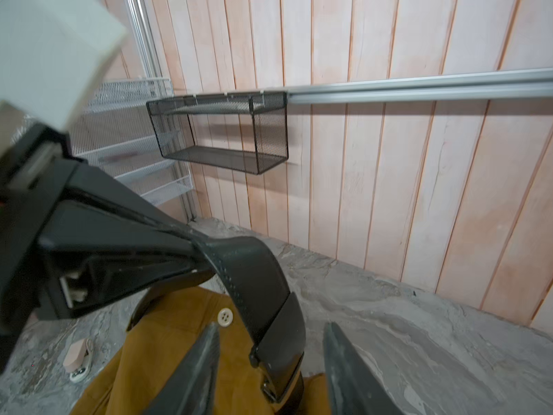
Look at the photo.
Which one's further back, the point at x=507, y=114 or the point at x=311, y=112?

The point at x=311, y=112.

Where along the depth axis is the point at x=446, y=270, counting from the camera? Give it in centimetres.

About 46.0 centimetres.

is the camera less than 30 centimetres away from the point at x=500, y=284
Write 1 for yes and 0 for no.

0

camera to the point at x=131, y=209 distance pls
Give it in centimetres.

About 11.1 centimetres.

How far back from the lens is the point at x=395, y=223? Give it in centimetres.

About 48.7 centimetres.

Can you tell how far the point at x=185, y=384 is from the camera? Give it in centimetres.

About 6.4 centimetres.

